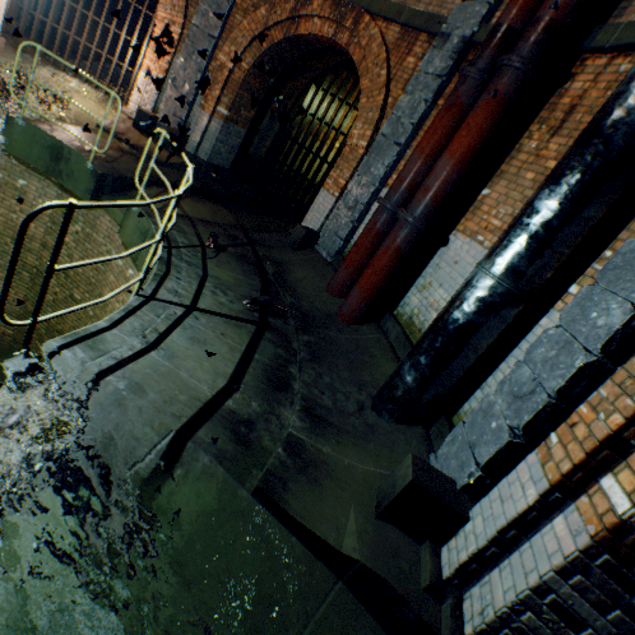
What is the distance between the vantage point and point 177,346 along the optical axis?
3980 millimetres

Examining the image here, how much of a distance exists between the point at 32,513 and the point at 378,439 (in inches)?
113

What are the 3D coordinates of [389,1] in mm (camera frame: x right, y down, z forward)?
(1330, -5892, 7545)

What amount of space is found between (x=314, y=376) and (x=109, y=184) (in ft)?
17.9

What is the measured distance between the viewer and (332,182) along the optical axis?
27.0 ft

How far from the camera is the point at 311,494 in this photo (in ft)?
10.4

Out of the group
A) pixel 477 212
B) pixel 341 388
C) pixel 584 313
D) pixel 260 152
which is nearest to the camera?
pixel 584 313

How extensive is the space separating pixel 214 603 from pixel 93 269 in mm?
7031

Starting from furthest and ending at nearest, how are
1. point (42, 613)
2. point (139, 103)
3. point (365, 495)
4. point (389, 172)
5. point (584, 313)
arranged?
1. point (139, 103)
2. point (389, 172)
3. point (365, 495)
4. point (584, 313)
5. point (42, 613)

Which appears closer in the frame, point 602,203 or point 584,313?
point 584,313

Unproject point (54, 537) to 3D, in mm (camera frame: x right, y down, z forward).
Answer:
(-1516, 1261, 2306)

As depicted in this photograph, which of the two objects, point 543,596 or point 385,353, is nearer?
point 543,596

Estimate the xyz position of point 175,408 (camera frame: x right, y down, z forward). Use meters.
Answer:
(-1.16, 0.74, 3.29)

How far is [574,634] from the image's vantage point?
7.47 feet

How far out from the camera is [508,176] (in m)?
5.34

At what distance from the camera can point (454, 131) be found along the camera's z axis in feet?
19.3

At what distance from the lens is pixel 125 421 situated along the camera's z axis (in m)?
2.97

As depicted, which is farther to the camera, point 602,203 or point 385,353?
point 385,353

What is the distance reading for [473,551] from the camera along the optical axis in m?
2.73

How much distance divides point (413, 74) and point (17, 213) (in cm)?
801

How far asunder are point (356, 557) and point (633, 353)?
87.6 inches

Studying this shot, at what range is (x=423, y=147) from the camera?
6.04 m

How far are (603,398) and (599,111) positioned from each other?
8.18 ft
